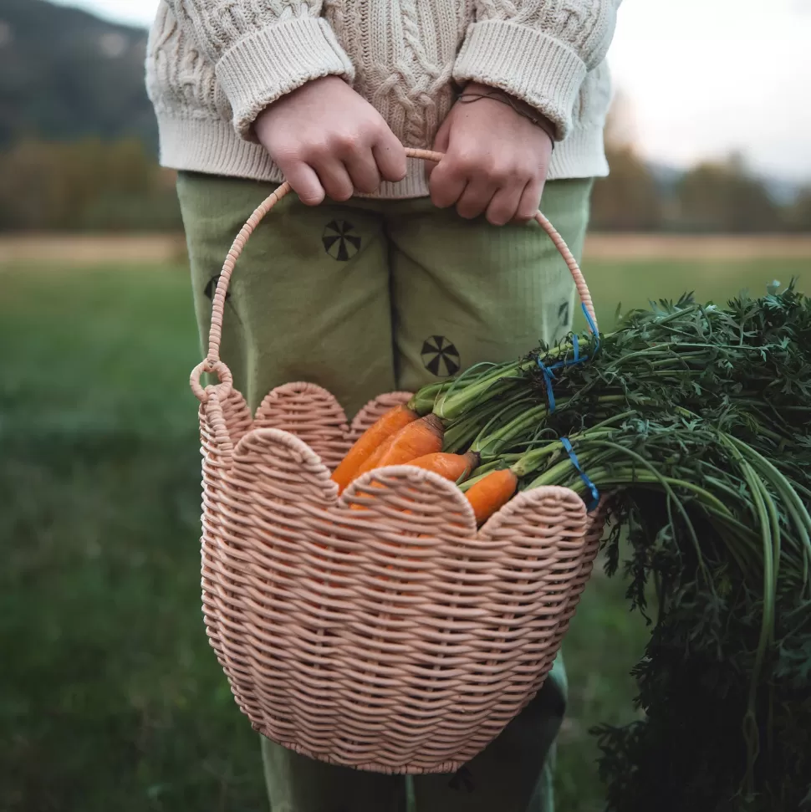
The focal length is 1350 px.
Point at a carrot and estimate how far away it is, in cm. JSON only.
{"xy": [371, 443], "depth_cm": 95.8}
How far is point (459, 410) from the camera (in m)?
0.93
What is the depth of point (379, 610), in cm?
81.6
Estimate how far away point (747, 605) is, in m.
0.79
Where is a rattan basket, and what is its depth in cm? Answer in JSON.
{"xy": [371, 577], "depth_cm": 81.4}
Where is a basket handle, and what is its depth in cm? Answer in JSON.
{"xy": [264, 211], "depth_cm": 90.2}
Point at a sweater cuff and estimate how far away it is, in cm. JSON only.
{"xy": [278, 65], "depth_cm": 87.0}
